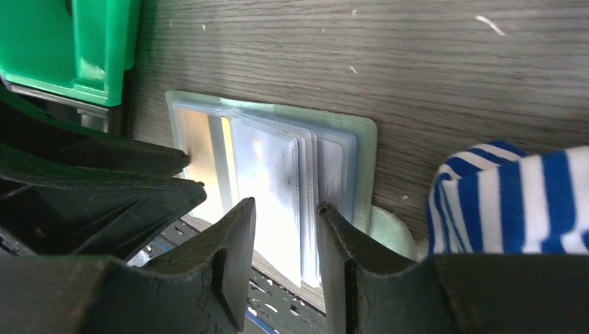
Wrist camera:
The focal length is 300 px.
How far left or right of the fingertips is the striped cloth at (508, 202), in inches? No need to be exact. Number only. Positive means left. -2
